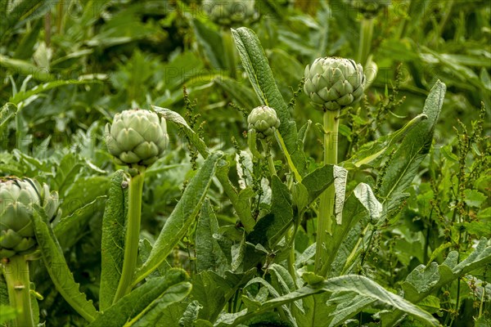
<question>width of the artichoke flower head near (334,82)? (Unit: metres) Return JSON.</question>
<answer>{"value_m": 0.10}</answer>
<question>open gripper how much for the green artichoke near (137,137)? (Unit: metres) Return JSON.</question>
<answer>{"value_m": 0.09}</answer>
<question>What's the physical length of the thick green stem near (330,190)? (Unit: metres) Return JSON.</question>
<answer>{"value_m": 0.26}</answer>
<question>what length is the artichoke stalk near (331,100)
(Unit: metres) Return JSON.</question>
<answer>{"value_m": 0.34}</answer>
